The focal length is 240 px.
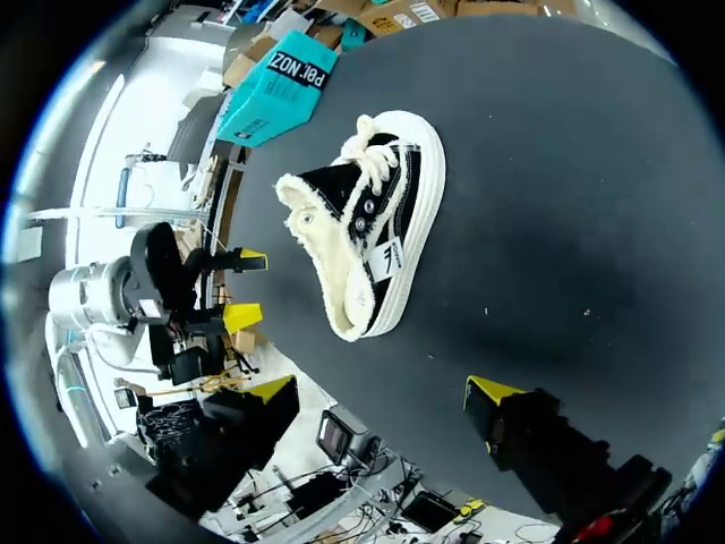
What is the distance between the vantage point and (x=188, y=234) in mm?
1190

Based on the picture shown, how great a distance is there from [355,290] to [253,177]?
1.825ft

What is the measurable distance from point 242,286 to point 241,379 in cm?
245.6

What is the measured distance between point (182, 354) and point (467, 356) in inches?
109.29

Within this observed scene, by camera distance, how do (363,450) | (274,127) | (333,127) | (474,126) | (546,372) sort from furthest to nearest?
(363,450) → (274,127) → (333,127) → (474,126) → (546,372)

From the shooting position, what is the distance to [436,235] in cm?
23.6

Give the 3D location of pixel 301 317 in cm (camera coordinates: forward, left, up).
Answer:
(38.0, 12.7, -4.8)

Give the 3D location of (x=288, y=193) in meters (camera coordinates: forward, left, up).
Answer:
(0.189, 0.080, 0.085)

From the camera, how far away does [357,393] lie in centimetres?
30.3

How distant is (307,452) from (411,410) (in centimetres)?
219.0

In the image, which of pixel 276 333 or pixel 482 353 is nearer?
pixel 482 353

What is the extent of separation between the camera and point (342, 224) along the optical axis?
0.169 metres

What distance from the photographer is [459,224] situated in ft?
0.720

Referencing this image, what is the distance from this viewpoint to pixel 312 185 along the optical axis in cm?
16.1

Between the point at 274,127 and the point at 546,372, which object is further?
the point at 274,127

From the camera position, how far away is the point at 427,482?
28.26 inches

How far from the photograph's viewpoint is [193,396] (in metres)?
2.016

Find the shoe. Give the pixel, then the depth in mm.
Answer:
[368, 227], 192 mm
